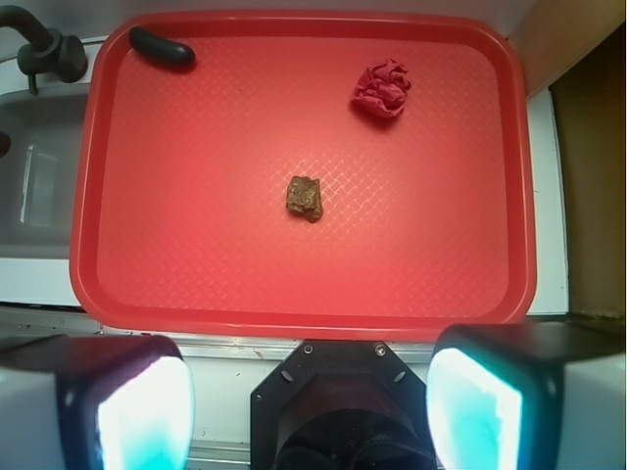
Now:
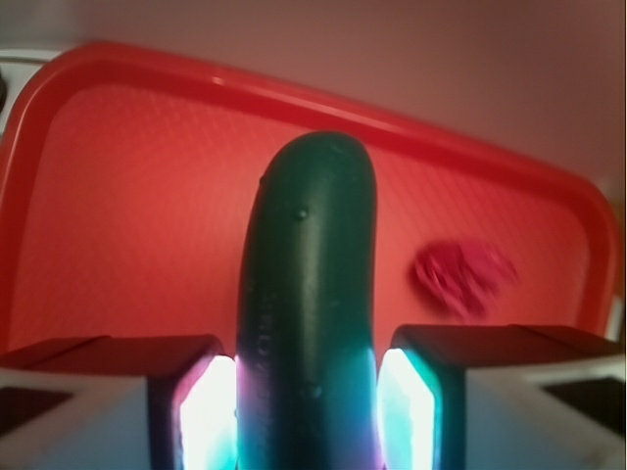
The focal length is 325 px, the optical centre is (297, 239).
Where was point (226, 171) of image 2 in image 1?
[218, 67]
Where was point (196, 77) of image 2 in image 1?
[191, 20]
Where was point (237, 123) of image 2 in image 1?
[220, 40]
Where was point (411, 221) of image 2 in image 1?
[342, 70]
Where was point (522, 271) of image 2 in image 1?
[437, 86]
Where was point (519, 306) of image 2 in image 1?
[442, 111]
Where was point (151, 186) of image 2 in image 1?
[176, 85]
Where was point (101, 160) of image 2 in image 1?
[146, 78]
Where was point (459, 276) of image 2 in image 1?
[373, 83]
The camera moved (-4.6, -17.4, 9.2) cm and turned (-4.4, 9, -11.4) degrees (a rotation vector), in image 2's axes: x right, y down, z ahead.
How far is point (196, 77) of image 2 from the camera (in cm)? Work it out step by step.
Match in image 1: (191, 20)
Lens distortion: too large to triangulate
Depth: about 18.9 cm
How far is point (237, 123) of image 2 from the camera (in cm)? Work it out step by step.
Match in image 1: (220, 40)
Lens distortion: too large to triangulate
Depth: about 20.2 cm
